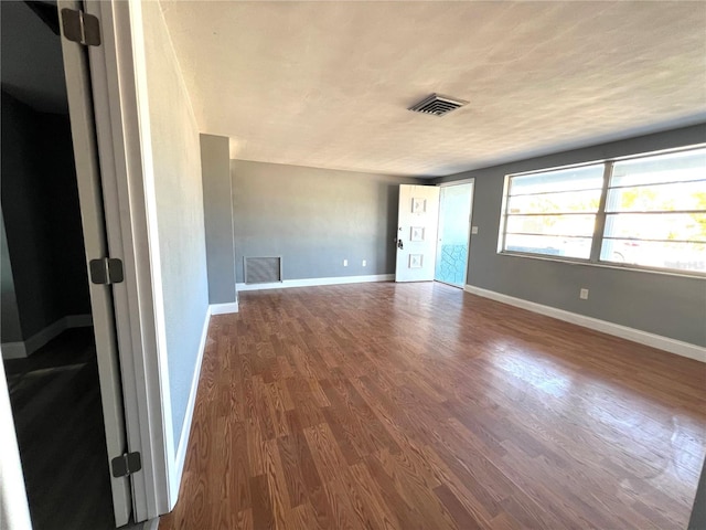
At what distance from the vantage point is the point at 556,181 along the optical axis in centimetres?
402

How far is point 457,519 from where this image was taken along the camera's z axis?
1.21 meters

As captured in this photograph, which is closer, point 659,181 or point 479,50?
point 479,50

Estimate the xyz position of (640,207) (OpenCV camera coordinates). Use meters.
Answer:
(3.24, -0.65, 3.19)

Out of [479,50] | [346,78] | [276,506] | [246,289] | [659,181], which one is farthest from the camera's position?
[246,289]

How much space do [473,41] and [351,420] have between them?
234 centimetres

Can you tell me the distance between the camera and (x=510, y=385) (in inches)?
87.9

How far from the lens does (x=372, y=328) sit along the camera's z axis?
3379 mm

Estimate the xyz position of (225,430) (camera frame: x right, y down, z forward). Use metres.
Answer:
(-0.76, 0.98, 1.68)

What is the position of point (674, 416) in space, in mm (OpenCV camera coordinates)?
(2180, 1028, 1917)

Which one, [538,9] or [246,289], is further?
[246,289]

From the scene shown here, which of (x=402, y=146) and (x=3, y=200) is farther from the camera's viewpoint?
(x=402, y=146)

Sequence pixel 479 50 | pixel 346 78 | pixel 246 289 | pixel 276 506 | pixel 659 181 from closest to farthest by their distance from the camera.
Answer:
pixel 276 506
pixel 479 50
pixel 346 78
pixel 659 181
pixel 246 289

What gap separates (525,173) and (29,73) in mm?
5517

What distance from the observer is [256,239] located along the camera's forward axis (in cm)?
506

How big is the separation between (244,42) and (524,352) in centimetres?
341

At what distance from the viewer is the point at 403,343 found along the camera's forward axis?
2.95 metres

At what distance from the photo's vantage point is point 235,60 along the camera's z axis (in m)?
1.82

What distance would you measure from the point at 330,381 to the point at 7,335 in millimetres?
2760

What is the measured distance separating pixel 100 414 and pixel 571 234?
5150 mm

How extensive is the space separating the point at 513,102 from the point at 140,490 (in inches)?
132

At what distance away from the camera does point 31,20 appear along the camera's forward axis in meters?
1.58

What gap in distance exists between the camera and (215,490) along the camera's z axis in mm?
1304
